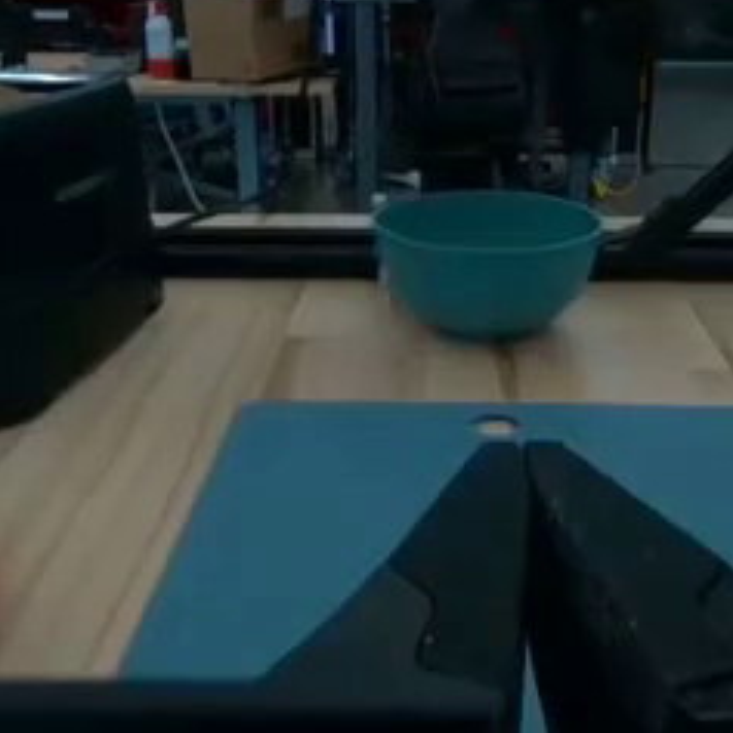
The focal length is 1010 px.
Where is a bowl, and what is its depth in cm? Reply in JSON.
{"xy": [484, 282], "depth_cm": 62.6}
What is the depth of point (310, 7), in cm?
292.4
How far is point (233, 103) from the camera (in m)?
2.883
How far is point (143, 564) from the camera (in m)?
0.420
